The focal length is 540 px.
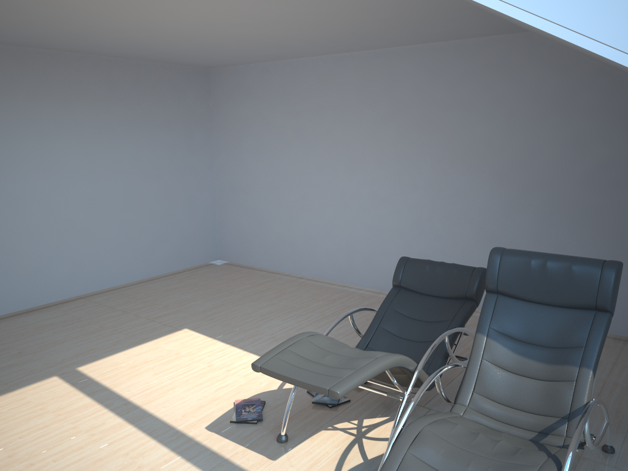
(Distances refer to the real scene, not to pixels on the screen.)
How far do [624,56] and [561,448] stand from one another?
191cm

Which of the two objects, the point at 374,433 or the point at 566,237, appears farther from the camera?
the point at 566,237

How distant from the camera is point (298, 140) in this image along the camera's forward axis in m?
7.23

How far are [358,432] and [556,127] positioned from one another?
11.6 feet

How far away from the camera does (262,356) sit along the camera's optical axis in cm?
319

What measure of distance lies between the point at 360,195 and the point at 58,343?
374 centimetres

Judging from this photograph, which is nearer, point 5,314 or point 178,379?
point 178,379

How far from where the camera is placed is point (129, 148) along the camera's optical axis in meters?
7.07

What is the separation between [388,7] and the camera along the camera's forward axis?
4.20 meters

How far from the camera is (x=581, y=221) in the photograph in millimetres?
5288

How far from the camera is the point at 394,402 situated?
408 cm

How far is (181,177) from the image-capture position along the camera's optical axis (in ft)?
25.6

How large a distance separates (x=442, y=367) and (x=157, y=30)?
3974mm

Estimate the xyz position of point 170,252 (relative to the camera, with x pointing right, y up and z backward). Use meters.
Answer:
(-2.05, -0.24, -7.79)

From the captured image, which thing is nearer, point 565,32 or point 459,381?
point 565,32

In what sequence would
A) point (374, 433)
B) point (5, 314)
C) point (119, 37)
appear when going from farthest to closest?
1. point (5, 314)
2. point (119, 37)
3. point (374, 433)

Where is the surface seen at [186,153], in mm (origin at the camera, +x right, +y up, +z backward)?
(-1832, 1178, -7828)

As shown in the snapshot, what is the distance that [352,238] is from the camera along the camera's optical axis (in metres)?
6.95

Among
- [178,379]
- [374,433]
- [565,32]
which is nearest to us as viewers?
[565,32]

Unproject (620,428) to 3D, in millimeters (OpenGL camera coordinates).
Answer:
(2079, -1306, -3683)

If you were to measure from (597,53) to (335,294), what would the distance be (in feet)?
15.5

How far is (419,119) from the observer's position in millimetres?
6149

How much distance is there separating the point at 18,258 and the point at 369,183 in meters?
4.14
